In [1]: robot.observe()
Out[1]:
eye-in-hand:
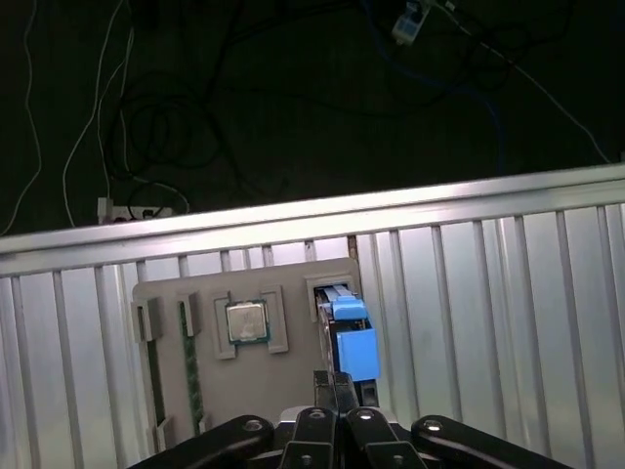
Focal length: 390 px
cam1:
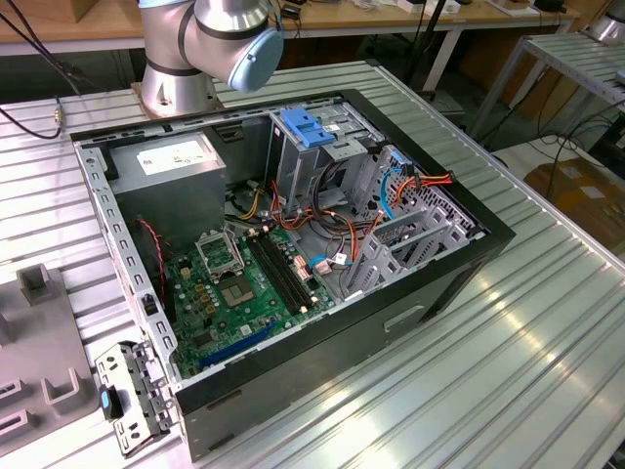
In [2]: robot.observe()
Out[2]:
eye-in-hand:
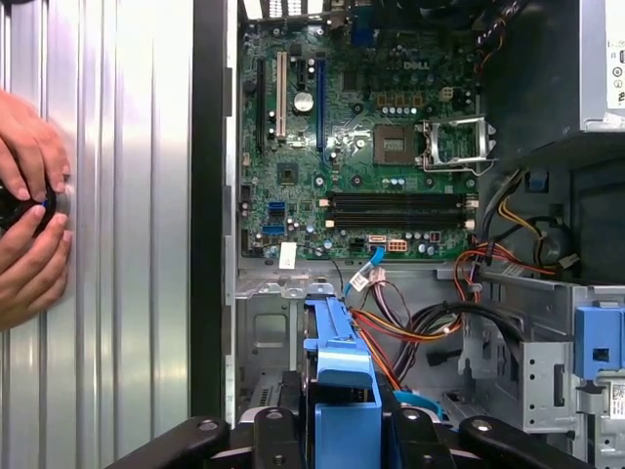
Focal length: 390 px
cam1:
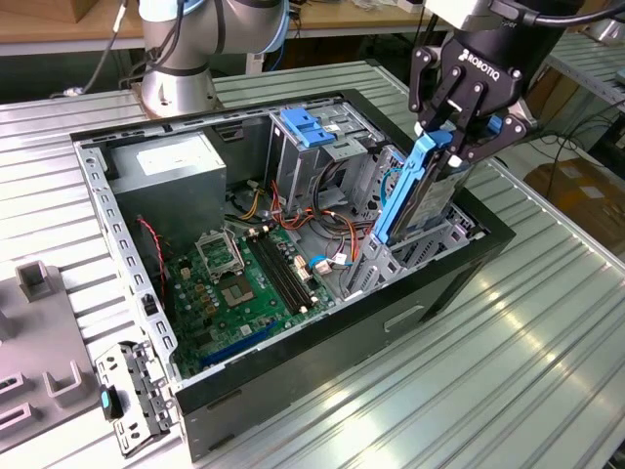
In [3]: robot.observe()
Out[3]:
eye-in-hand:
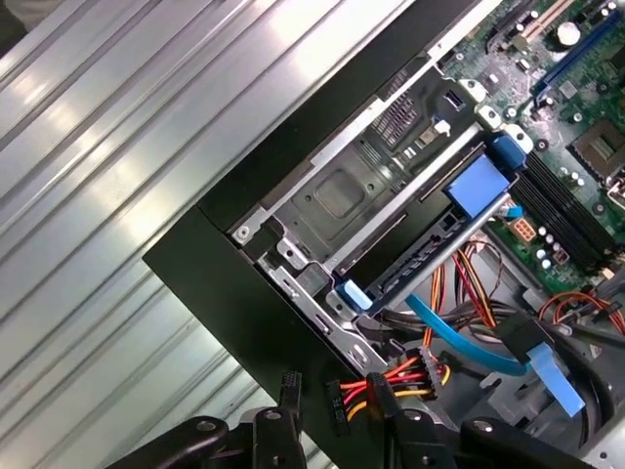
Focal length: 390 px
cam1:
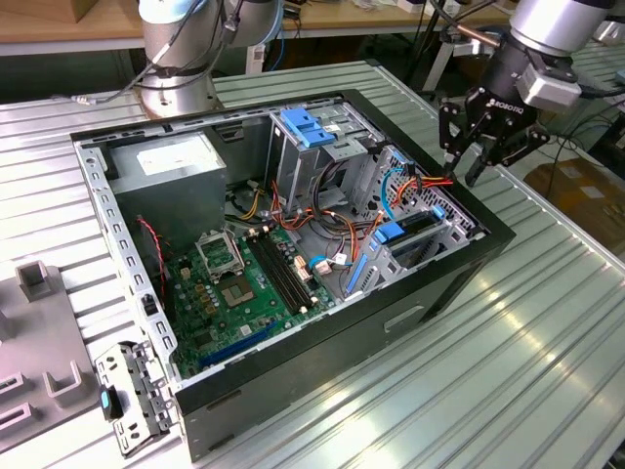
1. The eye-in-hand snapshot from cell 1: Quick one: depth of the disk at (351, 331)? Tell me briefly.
Maybe 20.3 centimeters.
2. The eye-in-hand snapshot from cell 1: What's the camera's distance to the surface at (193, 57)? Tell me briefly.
120.1 centimeters.
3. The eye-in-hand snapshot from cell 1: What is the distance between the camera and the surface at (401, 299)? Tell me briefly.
Looks like 36.3 centimeters.
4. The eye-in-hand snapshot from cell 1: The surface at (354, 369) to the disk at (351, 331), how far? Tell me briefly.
The distance is about 1.9 centimeters.
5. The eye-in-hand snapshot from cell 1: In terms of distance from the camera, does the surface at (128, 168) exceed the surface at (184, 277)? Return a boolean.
True
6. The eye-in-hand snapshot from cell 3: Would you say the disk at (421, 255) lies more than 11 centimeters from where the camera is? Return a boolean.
True
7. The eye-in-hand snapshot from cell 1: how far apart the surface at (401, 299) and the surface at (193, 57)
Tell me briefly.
Straight line: 114.2 centimeters.
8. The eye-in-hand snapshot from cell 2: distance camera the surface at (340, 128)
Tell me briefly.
39.9 centimeters from the camera.
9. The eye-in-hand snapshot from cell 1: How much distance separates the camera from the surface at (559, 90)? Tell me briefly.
That's 121.2 centimeters.
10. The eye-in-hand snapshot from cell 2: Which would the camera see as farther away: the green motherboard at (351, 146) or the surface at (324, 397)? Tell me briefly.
It would be the green motherboard at (351, 146).
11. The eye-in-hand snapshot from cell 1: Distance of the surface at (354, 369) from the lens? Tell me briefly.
Approximately 20.1 centimeters.
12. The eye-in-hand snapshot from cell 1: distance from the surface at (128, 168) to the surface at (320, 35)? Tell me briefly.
Around 73.2 centimeters, point to point.
